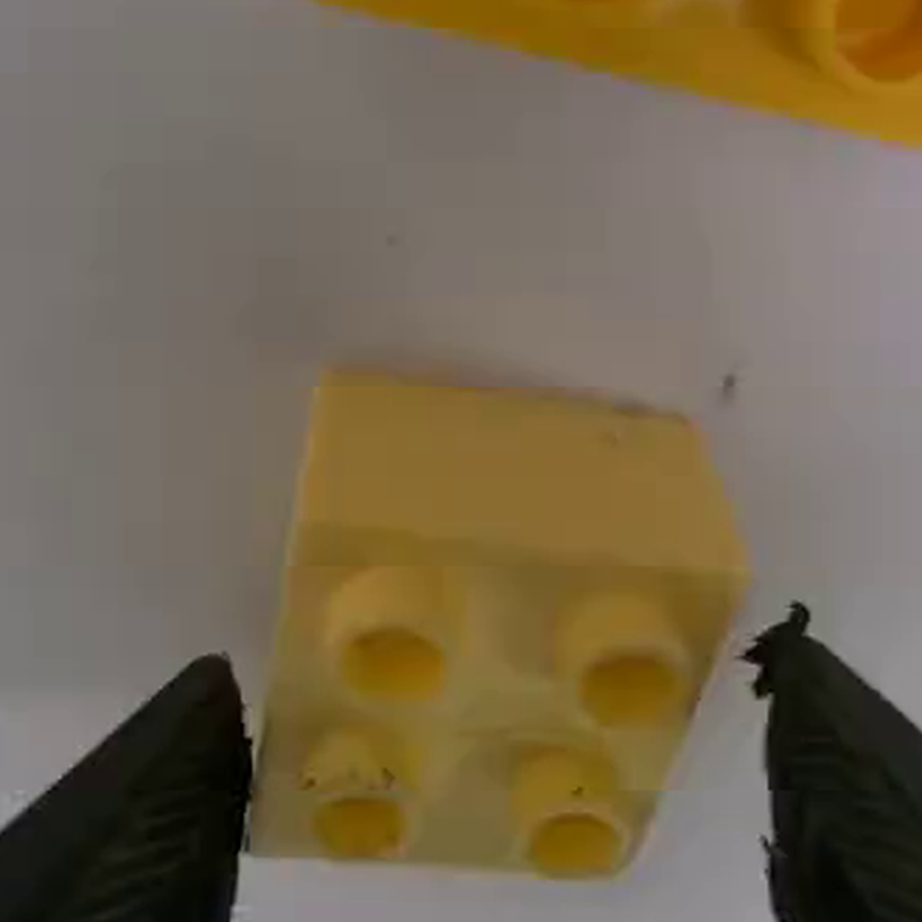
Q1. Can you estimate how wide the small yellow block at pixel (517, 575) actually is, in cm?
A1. ~3.2 centimetres

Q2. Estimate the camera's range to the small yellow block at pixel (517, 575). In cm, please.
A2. ~7.8 centimetres

